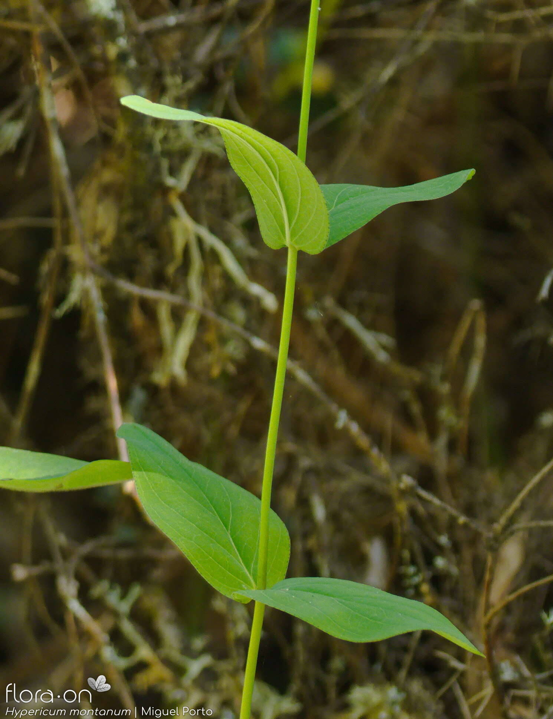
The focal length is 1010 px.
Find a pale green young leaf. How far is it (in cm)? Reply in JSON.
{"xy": [354, 609], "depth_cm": 18.4}
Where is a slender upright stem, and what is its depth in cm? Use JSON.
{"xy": [277, 414], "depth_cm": 19.7}
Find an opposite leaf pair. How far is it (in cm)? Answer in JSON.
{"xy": [296, 187], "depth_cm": 18.9}
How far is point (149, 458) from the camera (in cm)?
20.3
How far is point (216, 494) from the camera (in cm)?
21.2
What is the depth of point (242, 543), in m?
0.21
